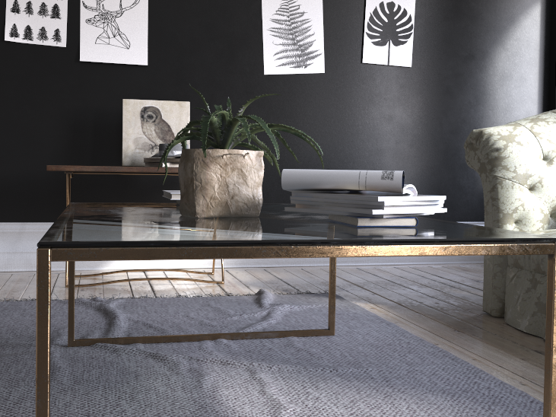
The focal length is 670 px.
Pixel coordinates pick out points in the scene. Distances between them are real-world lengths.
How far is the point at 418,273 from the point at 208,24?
2.31 m

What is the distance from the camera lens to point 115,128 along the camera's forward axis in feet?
15.2

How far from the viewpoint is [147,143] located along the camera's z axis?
439 cm

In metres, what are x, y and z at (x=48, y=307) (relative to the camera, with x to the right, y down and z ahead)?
(-0.41, 0.18, 1.21)

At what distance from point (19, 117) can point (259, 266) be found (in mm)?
1958

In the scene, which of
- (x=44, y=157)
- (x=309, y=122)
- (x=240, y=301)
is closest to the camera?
(x=240, y=301)

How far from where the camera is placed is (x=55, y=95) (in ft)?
14.8

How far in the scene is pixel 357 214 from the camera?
1701mm

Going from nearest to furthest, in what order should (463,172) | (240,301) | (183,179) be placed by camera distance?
(183,179) → (240,301) → (463,172)

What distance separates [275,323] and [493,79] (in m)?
3.25

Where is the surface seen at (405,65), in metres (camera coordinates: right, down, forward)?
(0.97, -1.10, 5.15)

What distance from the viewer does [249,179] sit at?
192 cm

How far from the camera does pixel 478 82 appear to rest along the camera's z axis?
5.34 metres

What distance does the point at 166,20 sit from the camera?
4.68 m

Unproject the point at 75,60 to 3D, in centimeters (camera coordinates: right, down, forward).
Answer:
(-138, -101, 454)

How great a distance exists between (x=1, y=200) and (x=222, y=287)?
166 cm

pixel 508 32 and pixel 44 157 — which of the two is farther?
pixel 508 32

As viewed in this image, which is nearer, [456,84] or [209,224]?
[209,224]

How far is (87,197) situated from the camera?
4613 mm

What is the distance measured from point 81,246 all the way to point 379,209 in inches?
28.7

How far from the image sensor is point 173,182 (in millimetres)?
4763

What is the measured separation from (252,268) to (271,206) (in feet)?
7.64

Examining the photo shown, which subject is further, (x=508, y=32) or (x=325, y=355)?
(x=508, y=32)
